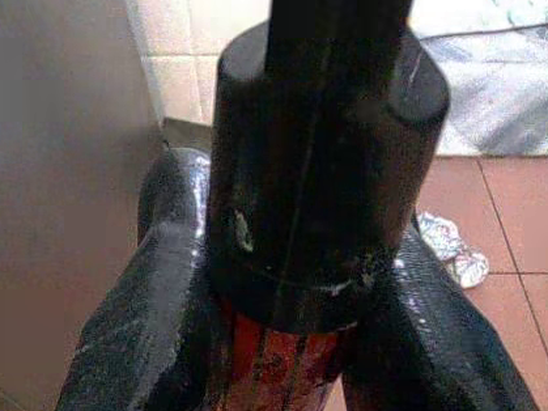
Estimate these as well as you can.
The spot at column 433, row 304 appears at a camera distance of six centimetres.
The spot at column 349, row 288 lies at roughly six centimetres from the camera.
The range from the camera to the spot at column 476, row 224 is one hundred centimetres.
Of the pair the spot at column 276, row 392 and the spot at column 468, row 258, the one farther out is the spot at column 468, row 258.
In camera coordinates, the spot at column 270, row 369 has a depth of seven centimetres.
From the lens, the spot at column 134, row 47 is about eighty-five centimetres away.
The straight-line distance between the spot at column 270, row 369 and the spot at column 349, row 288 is two centimetres.
